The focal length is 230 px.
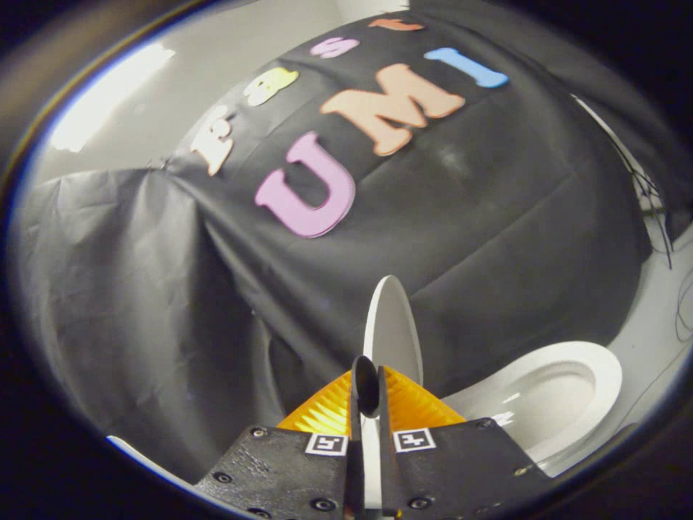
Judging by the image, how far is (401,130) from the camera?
1.672 feet

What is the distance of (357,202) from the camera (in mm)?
584

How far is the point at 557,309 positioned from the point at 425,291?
40.2 cm

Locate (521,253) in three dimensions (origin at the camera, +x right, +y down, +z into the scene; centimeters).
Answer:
(42.1, -2.2, 44.7)

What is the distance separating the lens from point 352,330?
608mm

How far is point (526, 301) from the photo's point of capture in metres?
0.454

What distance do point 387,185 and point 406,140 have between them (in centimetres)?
15.4

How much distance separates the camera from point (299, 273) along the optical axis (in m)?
0.658

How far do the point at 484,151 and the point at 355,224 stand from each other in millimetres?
405

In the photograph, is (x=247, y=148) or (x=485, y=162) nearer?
(x=485, y=162)

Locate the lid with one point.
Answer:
(393,334)

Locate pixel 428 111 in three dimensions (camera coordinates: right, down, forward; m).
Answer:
(0.205, -0.465, 0.473)

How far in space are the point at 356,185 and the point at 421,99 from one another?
36.1cm

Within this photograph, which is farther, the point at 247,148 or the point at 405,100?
the point at 247,148

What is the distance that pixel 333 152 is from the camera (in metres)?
0.583

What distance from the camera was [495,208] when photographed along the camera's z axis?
1.503ft

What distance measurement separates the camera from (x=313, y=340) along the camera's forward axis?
62.9 cm
